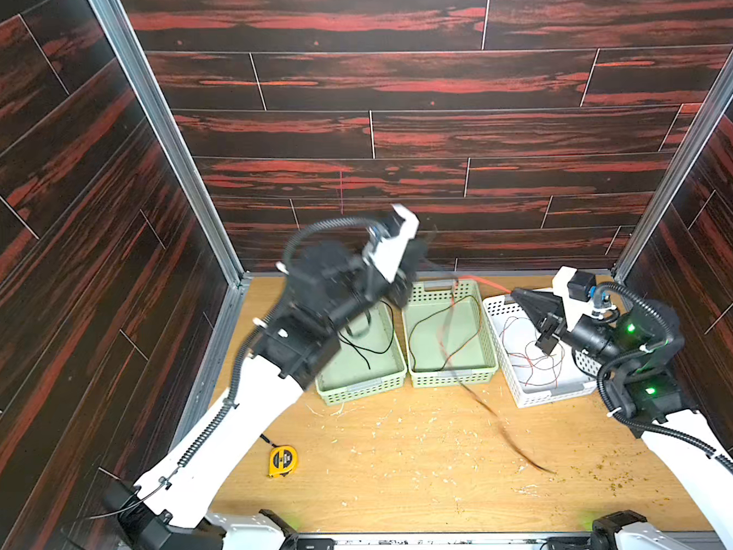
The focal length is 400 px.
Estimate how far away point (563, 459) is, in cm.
87.6
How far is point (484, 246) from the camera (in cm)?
118.6
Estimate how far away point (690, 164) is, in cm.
94.6
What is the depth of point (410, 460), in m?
0.875
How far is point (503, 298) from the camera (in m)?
1.059
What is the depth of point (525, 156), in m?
0.945
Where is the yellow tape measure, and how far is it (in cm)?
(282, 459), 85.9 cm
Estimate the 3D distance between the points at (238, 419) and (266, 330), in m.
0.107
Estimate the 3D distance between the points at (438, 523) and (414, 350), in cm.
40.7
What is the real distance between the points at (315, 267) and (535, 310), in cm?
36.5
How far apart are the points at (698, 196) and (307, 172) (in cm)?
91.0
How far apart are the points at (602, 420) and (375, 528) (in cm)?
56.2
